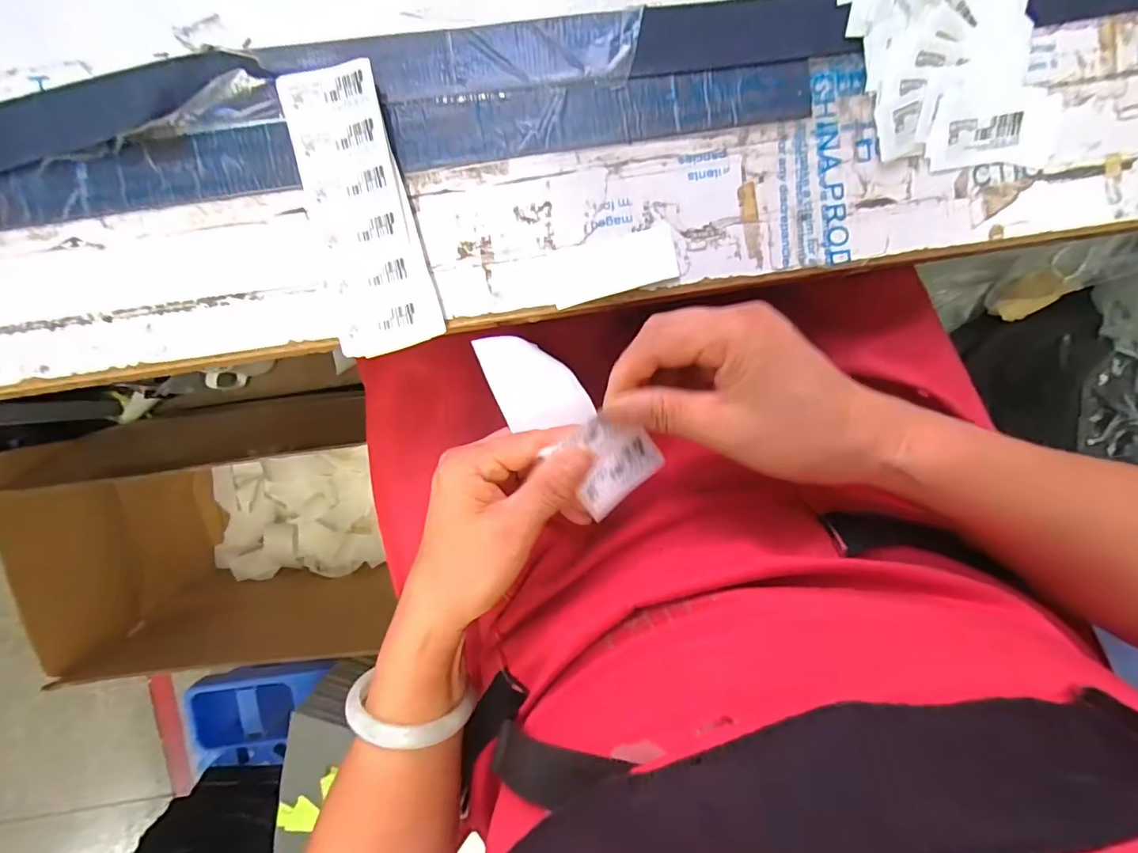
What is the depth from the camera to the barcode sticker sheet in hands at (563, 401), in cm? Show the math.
Edge pixels: (476, 338), (625, 499)
True size across the line of sight ≈ 12.4 cm
Apparent size = sqrt((625 - 476)^2 + (499 - 338)^2) = 219 px
Focal length ≈ 490 px
Depth = focal length * true size / apparent size = 490 * 12.4 / 219 = 27.7 cm
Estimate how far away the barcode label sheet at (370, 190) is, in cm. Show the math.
Edge pixels: (322, 68), (395, 351)
True size across the line of sight ≈ 17.0 cm
Apparent size = sqrt((395 - 322)^2 + (351 - 68)^2) = 292 px
Depth = focal length * true size / apparent size = 490 * 17.0 / 292 = 28.5 cm
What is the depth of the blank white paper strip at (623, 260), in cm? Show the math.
Edge pixels: (553, 282), (676, 248)
True size across the line of sight ≈ 7.7 cm
Apparent size = sqrt((676 - 553)^2 + (282 - 248)^2) = 128 px
Depth = focal length * true size / apparent size = 490 * 7.7 / 128 = 29.5 cm
